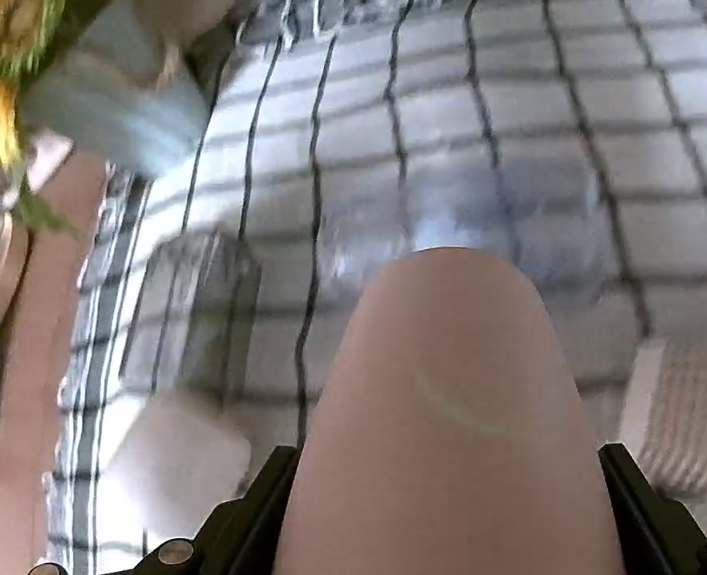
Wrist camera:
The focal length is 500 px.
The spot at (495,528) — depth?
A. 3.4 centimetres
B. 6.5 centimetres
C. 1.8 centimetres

B

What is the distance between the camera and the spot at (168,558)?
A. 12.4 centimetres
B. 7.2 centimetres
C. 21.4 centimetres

B

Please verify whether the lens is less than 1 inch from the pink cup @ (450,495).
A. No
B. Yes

A

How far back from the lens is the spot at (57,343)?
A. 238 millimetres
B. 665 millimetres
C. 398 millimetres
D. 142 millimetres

C

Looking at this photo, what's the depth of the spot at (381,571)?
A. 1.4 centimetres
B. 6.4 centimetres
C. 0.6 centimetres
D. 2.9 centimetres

B

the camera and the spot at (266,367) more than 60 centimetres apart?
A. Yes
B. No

B

